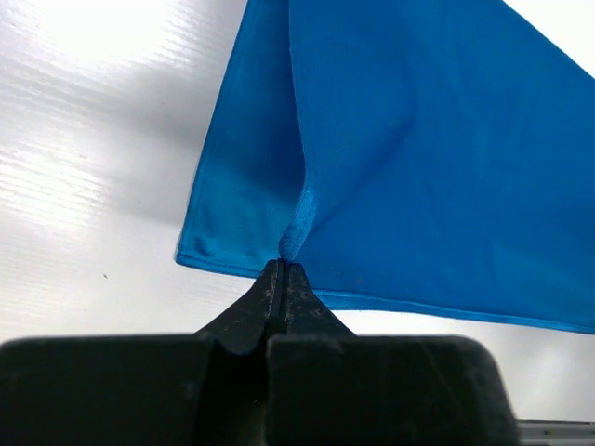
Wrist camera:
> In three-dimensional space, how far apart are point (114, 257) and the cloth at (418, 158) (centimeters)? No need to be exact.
About 22cm.
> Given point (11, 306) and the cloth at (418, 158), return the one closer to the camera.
Point (11, 306).
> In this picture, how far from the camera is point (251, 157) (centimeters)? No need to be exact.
About 24cm.
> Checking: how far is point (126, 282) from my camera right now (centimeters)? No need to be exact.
About 24cm.
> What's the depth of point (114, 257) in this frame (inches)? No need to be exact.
About 9in.
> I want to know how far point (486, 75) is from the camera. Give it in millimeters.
About 266mm.
